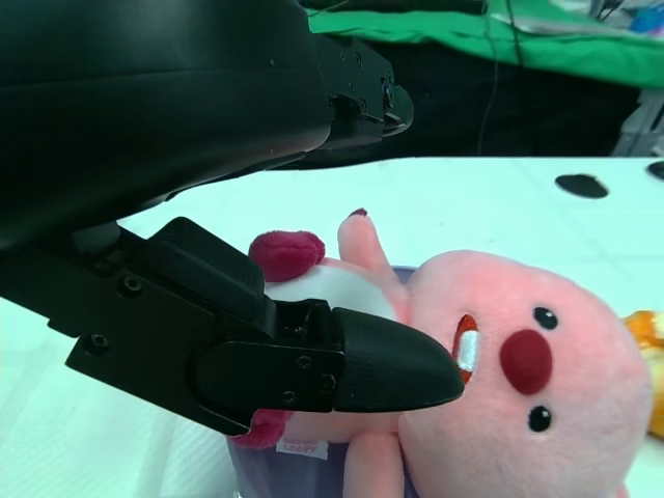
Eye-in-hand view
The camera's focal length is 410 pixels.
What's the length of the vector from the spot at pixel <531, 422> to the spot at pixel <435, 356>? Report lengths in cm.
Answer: 5.6
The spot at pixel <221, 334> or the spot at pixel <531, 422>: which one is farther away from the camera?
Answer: spot at pixel <531, 422>
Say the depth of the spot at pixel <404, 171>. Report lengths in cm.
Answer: 50.5
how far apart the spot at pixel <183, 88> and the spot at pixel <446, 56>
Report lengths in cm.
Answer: 75.2
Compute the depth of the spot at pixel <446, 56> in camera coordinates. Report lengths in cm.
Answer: 71.0
